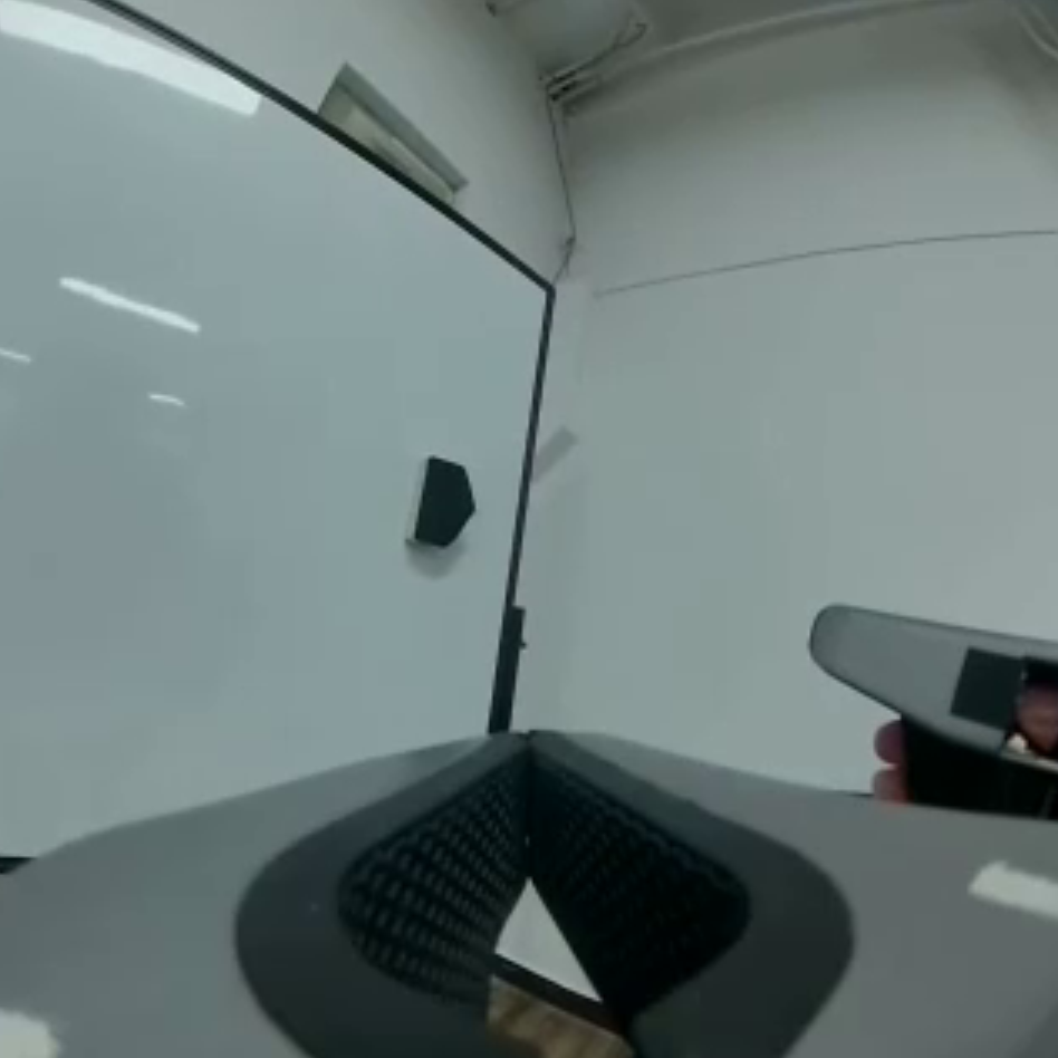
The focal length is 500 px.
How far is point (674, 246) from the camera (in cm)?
145.7
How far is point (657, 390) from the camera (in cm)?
138.4
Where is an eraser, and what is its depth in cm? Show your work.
Pixel: (446, 503)
Opposite edges: (438, 547), (452, 464)
Size in the image = sqrt((452 - 438)^2 + (547 - 464)^2) = 84 px
Actual size ≈ 10.9 cm
Depth = focal length * actual size / size in the image = 500 * 10.9 / 84 = 64.9 cm
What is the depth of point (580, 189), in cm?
171.0
